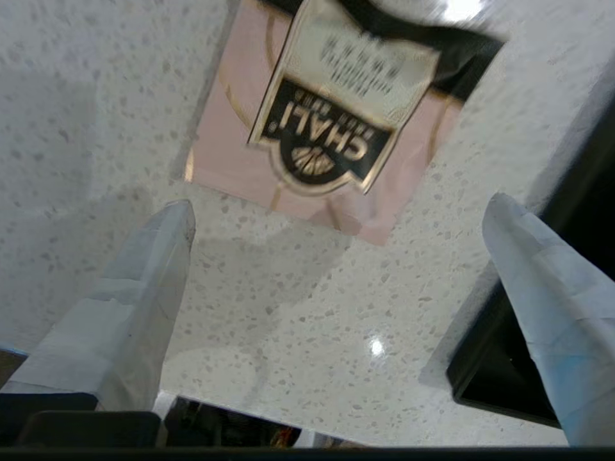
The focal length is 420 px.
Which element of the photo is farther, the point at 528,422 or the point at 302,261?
the point at 528,422

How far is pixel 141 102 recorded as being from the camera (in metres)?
0.159

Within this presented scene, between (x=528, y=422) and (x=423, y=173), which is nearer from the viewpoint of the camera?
(x=423, y=173)

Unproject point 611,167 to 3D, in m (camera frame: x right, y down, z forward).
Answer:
(0.132, -0.027, 0.182)

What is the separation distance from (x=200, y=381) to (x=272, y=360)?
0.038m

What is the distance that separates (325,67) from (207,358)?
0.145 meters

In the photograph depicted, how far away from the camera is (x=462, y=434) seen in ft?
0.805

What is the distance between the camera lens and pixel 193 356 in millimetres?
204

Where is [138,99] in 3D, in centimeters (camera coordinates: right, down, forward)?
(-6.5, -5.0, 15.9)

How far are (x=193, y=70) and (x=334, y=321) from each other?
0.129 metres

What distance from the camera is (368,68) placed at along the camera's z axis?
0.534 ft

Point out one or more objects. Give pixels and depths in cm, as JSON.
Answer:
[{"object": "sachet", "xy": [327, 121], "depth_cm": 16.9}]

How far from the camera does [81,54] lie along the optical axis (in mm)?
150

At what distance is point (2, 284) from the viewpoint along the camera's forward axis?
0.178 m

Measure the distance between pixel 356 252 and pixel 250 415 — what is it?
0.109 metres

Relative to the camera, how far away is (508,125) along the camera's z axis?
181mm

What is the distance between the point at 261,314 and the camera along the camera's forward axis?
200mm

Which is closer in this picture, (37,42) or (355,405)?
(37,42)
